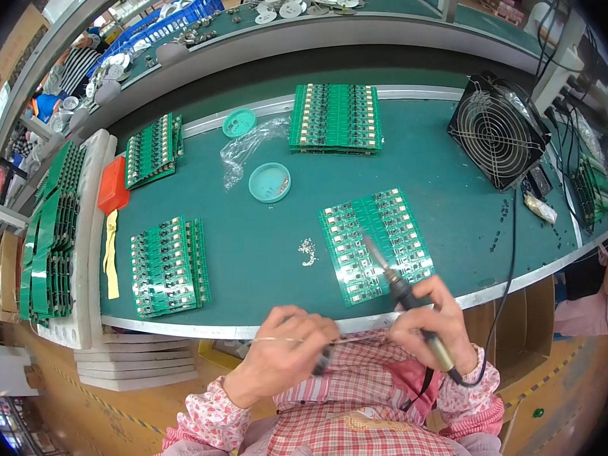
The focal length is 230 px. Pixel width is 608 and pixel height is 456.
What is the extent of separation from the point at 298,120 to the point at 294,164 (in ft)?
0.24

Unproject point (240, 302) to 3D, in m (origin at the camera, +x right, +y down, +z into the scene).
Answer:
(-0.091, 0.108, 0.316)

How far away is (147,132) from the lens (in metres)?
0.41

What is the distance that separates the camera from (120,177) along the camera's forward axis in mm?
391

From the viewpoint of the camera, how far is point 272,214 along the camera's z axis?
34.7 cm

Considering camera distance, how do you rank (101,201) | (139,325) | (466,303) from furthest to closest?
1. (101,201)
2. (139,325)
3. (466,303)

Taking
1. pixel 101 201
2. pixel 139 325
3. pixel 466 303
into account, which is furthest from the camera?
pixel 101 201

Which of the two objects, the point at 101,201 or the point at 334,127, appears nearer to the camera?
the point at 334,127

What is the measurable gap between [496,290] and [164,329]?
54.2 cm

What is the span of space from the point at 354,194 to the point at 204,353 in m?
0.94

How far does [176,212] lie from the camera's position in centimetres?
37.5

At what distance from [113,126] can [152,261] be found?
0.55 metres

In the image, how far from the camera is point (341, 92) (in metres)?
0.36

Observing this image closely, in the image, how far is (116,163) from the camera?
39.4 cm

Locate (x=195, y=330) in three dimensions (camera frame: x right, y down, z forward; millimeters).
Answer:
(-166, 157, 306)

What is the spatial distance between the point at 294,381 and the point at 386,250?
0.21 metres

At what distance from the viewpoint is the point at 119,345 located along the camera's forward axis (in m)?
0.58

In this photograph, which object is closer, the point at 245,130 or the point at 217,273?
the point at 217,273

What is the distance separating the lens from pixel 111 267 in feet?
1.19

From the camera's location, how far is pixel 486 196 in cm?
30.6

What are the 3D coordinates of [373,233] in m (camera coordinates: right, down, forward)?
(0.097, 0.008, 0.317)

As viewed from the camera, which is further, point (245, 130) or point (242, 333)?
point (245, 130)

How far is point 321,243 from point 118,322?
42.7 centimetres
